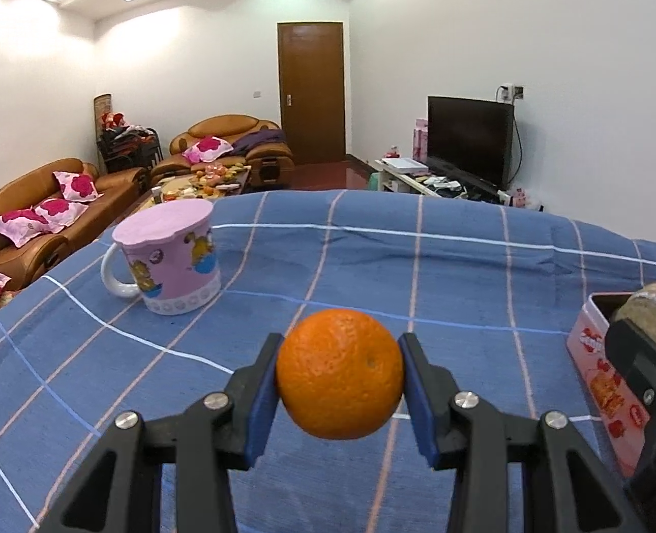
The estimated distance from point (302, 462) to the pink lidded mug located at (170, 260) is nineteen centimetres.
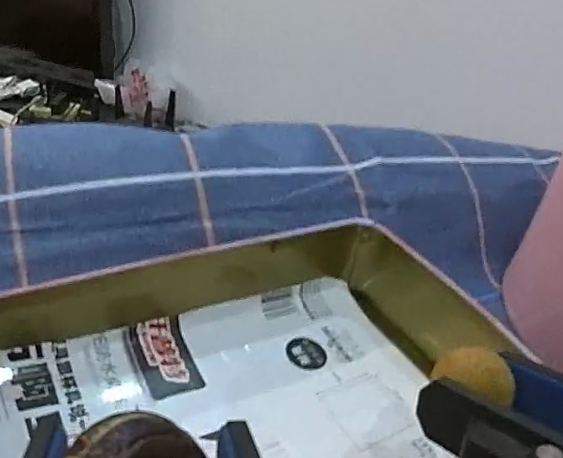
The estimated distance from point (336, 55) to point (135, 426) is one hundred fifteen centimetres.
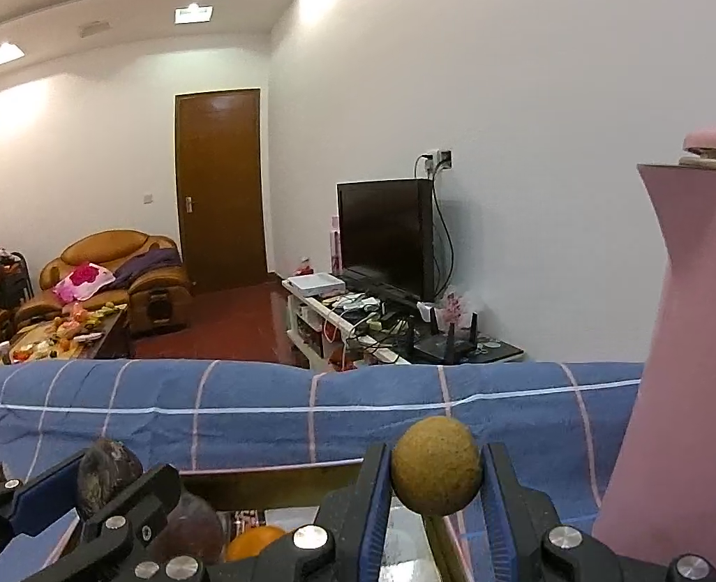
The estimated distance from point (232, 32) to the tan fruit located at (436, 475) is four hundred ninety-three centimetres.
